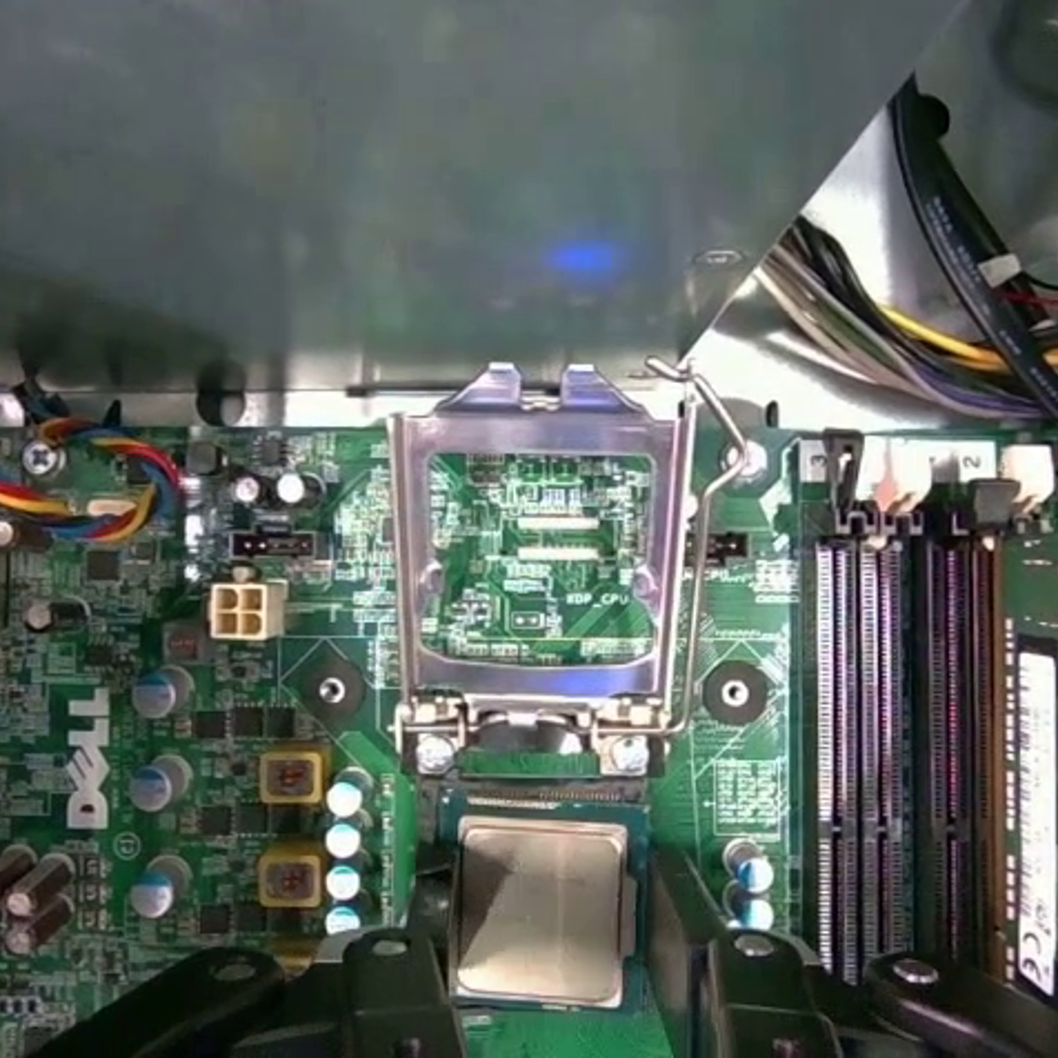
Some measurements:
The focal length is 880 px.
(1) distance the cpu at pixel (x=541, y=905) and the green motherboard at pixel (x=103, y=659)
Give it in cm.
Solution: 9.3
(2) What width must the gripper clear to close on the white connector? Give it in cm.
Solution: 1.4
